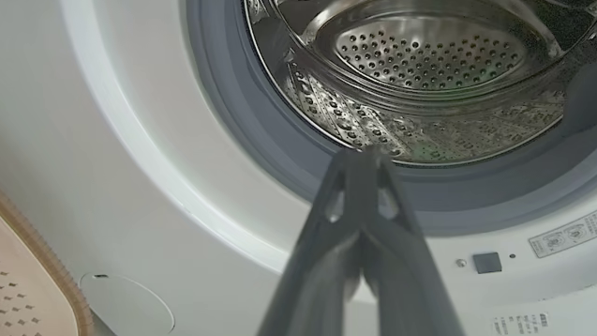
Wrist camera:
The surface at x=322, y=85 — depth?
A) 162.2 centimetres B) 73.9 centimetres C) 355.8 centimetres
B
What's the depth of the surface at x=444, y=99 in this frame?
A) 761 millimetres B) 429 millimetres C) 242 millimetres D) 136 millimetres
A
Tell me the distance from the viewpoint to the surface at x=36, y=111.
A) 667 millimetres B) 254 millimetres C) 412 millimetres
C
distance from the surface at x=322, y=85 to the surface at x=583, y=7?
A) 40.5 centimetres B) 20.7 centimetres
A
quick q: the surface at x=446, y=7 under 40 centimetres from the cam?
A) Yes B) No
B
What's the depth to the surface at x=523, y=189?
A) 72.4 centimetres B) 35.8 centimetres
B
